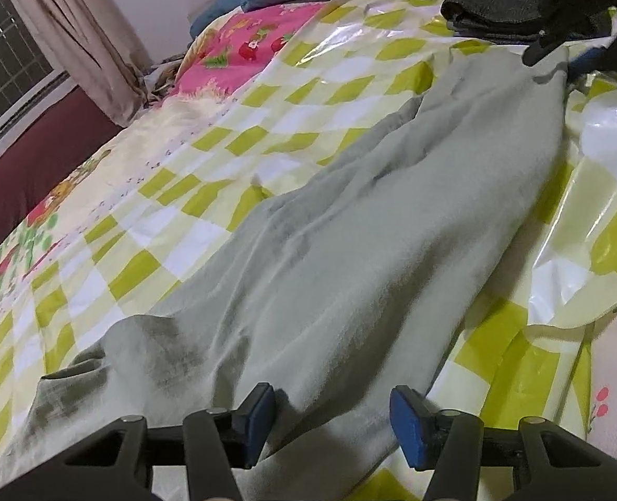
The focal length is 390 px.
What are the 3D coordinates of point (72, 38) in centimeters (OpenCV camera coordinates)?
(-126.5, -118.2, 157.3)

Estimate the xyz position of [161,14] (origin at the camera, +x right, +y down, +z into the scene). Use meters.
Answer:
(-0.890, -1.444, 1.906)

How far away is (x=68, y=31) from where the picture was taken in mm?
1542

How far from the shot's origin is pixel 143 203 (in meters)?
0.500

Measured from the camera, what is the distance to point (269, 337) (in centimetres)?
18.7

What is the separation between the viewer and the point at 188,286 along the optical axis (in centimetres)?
26.7

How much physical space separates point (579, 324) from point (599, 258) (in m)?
0.043

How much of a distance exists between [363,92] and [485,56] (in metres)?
0.146

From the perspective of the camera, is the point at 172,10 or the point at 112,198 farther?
the point at 172,10

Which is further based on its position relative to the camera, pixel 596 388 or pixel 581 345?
pixel 581 345

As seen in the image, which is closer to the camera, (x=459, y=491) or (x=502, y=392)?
(x=459, y=491)

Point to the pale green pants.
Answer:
[380,231]

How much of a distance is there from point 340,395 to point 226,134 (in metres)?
0.498

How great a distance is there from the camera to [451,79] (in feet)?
1.098

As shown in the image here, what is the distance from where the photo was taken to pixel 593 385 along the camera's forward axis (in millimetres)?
115

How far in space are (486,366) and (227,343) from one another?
129 millimetres

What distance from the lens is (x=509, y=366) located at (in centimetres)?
14.3

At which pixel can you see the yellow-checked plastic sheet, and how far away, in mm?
(275, 112), 527 mm

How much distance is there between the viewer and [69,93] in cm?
173.7
